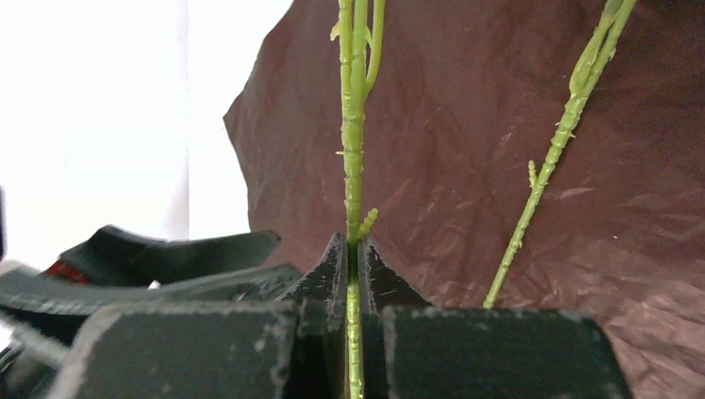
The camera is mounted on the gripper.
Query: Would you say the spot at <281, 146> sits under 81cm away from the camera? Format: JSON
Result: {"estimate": true}
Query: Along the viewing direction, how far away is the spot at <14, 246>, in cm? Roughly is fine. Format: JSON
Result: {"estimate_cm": 46}
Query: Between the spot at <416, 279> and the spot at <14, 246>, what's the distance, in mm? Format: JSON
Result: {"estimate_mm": 523}
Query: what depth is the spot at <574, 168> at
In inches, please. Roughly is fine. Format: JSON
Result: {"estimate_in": 7}
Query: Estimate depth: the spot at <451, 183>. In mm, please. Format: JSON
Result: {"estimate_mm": 242}
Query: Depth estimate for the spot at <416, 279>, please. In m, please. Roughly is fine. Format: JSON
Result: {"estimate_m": 0.27}
